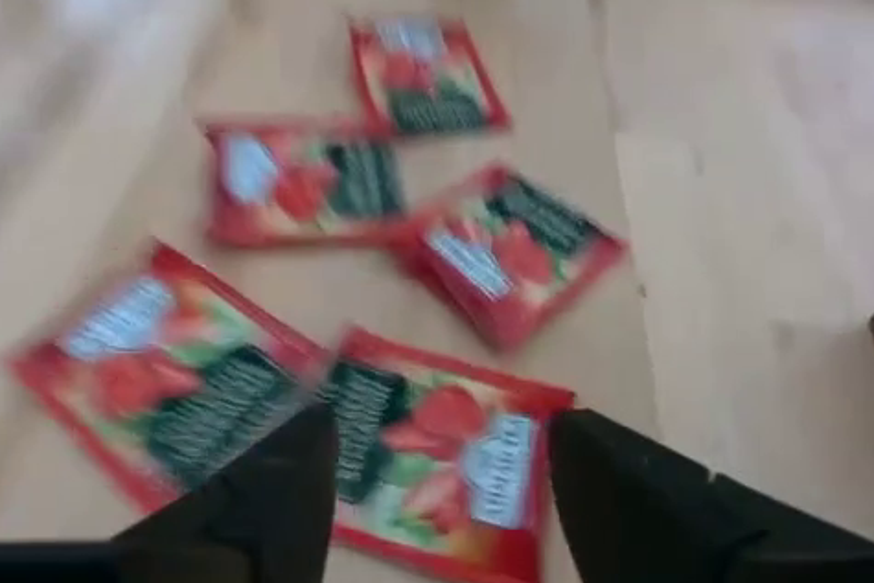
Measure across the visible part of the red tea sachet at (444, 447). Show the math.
True size ~ 6.2 cm
Endpoints: (410, 566), (469, 364)
Size in pixels = sqrt((469 - 410)**2 + (566 - 364)**2) = 210 px
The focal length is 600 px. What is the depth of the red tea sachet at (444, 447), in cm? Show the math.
Distance = focal length * true size / size in pixels = 600 * 6.2 / 210 = 17.7 cm
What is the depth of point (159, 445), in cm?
16.4
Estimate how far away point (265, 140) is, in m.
0.23
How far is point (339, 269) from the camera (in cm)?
21.2
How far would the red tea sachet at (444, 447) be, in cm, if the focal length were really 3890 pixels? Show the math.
Distance = focal length * true size / size in pixels = 3890 * 6.2 / 210 = 114.8 cm
